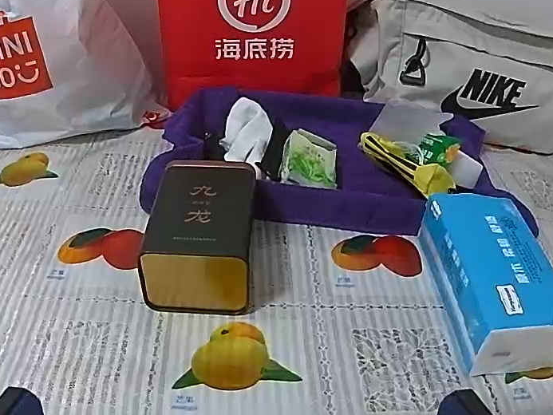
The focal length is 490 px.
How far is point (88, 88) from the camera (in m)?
0.511
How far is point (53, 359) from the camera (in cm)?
34.1
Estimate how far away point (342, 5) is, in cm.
52.9
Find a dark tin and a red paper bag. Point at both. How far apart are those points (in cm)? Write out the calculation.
Dark tin: pixel (201, 240), depth ≈ 34.7 cm
Red paper bag: pixel (253, 5), depth ≈ 52.4 cm
Offset across the image ≈ 28.7 cm
Depth offset = 52.4 − 34.7 = 17.7 cm
Straight-line distance = √(offset across the image² + depth offset²) = √(28.7² + 17.7²) = 33.7 cm
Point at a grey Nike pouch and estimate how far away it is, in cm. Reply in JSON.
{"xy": [476, 77], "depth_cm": 53.9}
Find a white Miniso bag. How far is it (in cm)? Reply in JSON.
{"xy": [25, 21], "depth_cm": 42.9}
